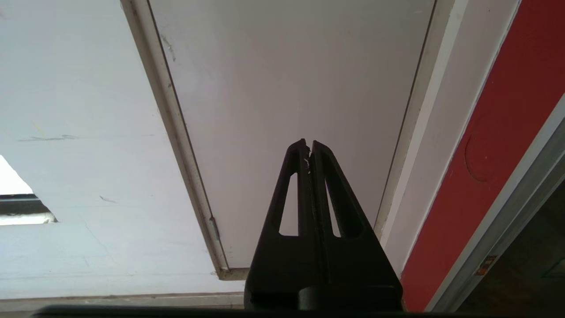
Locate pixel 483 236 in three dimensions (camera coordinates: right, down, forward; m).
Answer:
(0.393, 0.147, 0.563)

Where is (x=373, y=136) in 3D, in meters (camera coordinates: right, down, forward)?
(0.206, -0.057, 0.662)

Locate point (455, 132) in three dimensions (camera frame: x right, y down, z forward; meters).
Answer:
(0.368, -0.061, 0.613)

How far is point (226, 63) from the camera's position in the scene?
0.546 m

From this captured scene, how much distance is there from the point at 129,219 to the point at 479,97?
2.914ft

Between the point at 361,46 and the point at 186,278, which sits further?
the point at 186,278

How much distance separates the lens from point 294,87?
58.0 centimetres

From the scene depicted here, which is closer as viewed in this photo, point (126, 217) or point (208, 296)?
point (126, 217)

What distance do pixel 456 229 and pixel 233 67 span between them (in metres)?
0.599

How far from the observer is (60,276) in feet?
3.228

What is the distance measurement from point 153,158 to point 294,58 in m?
0.382

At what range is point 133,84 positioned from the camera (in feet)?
1.771

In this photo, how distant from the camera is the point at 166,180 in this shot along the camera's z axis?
0.699 metres

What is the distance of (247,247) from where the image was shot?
0.928 meters

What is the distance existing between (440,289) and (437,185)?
268mm

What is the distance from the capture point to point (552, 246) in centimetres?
59.7

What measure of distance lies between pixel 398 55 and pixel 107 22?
0.517 m

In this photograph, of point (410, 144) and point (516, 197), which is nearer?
point (516, 197)

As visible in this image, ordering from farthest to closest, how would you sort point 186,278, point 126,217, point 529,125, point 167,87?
point 186,278
point 126,217
point 167,87
point 529,125

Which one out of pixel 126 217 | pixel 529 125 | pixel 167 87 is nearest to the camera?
pixel 529 125

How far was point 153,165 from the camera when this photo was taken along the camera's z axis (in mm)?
665

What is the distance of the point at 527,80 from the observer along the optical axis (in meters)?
0.448

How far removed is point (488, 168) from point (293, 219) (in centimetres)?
49.2
